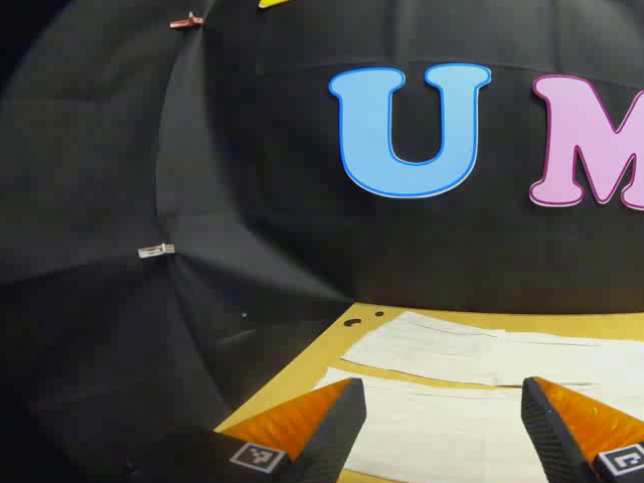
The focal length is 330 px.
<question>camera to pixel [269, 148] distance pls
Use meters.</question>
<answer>0.77 m.</answer>
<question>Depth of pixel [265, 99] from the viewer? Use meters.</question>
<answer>0.73 m.</answer>
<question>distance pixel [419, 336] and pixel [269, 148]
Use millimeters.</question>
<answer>610 mm.</answer>
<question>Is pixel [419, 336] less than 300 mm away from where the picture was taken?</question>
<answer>No.</answer>
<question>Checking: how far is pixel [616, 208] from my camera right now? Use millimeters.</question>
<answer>450 mm.</answer>
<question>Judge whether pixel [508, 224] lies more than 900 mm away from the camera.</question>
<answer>No.</answer>
